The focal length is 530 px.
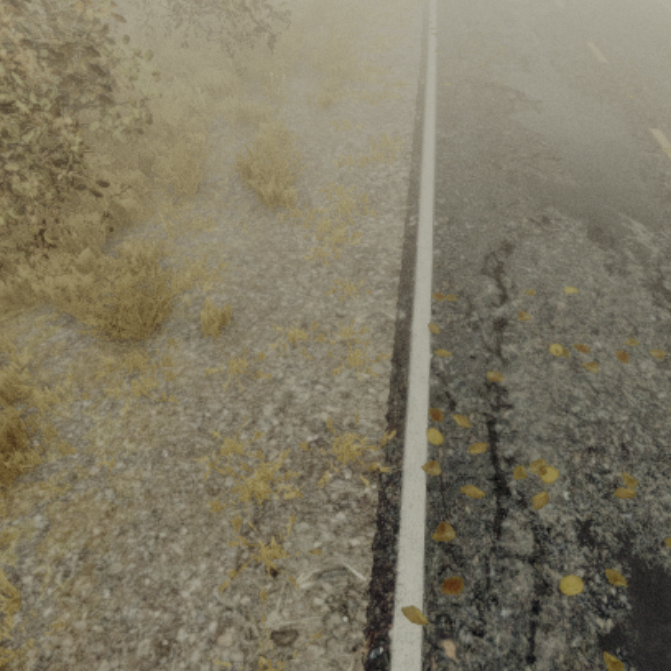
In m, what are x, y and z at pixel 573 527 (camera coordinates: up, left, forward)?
(-1.28, -1.60, 3.45)

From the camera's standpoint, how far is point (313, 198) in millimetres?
6897

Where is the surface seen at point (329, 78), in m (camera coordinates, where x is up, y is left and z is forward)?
(4.86, 0.07, 9.73)

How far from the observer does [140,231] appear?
6.38 metres

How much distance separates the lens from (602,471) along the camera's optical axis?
12.2ft

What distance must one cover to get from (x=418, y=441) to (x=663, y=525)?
174 cm

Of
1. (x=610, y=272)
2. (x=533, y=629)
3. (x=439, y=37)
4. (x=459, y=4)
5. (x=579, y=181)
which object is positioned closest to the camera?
(x=533, y=629)

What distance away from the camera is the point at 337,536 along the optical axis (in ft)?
12.0

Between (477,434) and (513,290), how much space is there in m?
1.86

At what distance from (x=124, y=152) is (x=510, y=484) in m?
6.39

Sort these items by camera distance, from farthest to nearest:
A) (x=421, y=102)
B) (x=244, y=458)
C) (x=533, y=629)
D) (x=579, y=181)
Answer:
(x=421, y=102)
(x=579, y=181)
(x=244, y=458)
(x=533, y=629)

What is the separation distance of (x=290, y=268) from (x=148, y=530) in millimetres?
3010

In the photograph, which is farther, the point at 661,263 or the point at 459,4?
the point at 459,4

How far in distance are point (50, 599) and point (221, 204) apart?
466cm

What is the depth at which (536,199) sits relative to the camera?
6.46 m

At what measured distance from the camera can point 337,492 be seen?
12.7 feet

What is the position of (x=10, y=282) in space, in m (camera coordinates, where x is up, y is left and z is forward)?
(0.54, 3.17, 5.48)

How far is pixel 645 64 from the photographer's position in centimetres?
1040

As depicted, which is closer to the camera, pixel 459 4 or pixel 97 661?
pixel 97 661

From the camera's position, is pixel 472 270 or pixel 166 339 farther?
pixel 472 270

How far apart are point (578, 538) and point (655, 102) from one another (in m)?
8.80

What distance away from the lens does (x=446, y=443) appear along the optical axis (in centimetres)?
399

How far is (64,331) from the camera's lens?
518 centimetres
